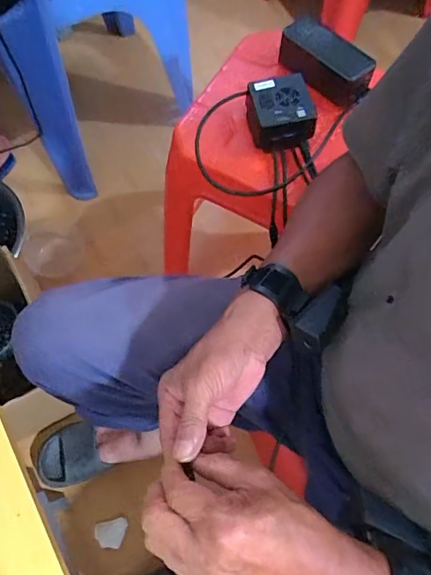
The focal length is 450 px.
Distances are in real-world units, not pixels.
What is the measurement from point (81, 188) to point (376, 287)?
0.843 metres

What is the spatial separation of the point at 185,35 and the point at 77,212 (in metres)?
0.471

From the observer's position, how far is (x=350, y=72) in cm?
57.2

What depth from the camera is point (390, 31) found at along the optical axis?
3.889 ft

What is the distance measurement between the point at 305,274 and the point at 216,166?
0.222 metres

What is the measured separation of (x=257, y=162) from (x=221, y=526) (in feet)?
1.452

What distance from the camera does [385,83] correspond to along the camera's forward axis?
15.03 inches

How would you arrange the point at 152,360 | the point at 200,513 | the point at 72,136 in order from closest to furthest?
the point at 200,513
the point at 152,360
the point at 72,136

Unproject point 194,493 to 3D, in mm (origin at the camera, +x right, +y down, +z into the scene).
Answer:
(-14, 139, 297)

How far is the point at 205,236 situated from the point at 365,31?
2.270 ft

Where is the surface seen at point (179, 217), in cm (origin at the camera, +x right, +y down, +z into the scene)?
(-5.5, -10.4, 67.8)

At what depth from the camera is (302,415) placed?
0.486 m

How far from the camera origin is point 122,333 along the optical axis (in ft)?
1.525

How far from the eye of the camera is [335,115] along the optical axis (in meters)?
0.602

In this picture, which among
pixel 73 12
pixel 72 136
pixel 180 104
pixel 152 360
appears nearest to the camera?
pixel 152 360

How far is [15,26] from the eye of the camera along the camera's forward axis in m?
0.730

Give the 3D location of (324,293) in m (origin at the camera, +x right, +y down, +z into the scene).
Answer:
(0.099, 0.006, 0.411)

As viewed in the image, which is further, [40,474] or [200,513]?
[40,474]

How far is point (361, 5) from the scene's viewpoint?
1.112 metres

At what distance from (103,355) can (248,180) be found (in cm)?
28.8

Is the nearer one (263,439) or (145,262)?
(263,439)

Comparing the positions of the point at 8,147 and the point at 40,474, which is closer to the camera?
the point at 40,474

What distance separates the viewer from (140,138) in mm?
1148
